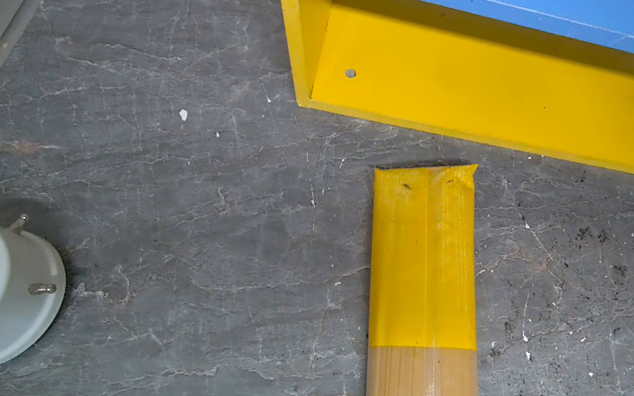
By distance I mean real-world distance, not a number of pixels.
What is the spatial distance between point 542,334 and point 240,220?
26.0 cm

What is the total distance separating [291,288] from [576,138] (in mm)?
299

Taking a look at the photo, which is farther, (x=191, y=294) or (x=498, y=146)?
(x=498, y=146)

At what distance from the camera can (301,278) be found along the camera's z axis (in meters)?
0.316

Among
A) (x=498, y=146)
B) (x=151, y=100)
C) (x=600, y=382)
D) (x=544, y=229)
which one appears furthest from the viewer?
(x=151, y=100)

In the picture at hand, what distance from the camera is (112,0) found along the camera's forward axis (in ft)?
1.415

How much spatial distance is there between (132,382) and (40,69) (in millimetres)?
262

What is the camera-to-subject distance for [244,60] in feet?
1.314

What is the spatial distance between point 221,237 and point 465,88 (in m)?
0.255

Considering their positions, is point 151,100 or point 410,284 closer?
point 410,284

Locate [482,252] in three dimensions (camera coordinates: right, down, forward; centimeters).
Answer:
(14.2, 4.3, 31.2)

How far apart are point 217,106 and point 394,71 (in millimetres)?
163

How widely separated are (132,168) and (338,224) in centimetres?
17.0

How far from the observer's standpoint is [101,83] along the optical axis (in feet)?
1.296

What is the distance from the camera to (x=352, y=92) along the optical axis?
368 mm

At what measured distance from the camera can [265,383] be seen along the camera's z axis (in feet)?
0.946

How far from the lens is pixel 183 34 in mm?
414

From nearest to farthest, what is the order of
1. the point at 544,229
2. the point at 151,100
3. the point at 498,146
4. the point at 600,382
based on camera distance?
1. the point at 600,382
2. the point at 544,229
3. the point at 498,146
4. the point at 151,100

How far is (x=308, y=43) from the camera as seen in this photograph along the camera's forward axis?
33.1 cm

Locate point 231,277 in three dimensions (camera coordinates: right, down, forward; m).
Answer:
(-0.061, 0.058, 0.320)

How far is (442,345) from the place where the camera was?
0.849ft

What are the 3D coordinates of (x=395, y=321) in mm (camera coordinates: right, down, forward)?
(57, 83, 272)
